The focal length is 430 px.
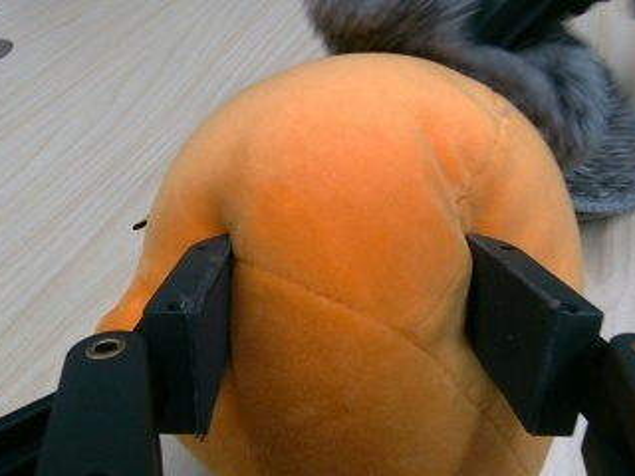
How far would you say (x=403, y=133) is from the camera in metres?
0.08

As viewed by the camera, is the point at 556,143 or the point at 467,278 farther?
the point at 556,143

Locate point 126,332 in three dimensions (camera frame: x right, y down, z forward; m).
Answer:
(-0.030, 0.015, 0.068)

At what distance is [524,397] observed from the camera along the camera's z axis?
7.3 centimetres

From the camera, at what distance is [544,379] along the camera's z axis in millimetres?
69

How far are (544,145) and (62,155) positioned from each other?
0.25m

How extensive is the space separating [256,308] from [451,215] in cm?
4.2

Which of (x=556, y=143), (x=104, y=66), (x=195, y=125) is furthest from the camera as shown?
(x=104, y=66)

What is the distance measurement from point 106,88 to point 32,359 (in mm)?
200

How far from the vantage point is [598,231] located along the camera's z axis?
0.19 meters

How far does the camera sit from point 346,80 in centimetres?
8.8

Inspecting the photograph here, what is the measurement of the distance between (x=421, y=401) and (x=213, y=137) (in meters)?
0.07

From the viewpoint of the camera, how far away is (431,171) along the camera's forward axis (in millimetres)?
84

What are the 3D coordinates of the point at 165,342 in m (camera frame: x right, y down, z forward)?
(-0.023, 0.016, 0.066)

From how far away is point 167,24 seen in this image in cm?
34.8

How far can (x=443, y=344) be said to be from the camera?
0.08 meters

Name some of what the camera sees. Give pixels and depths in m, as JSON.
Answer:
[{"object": "orange plush toy", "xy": [368, 258], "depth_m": 0.080}]

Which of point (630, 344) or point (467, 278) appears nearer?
point (630, 344)
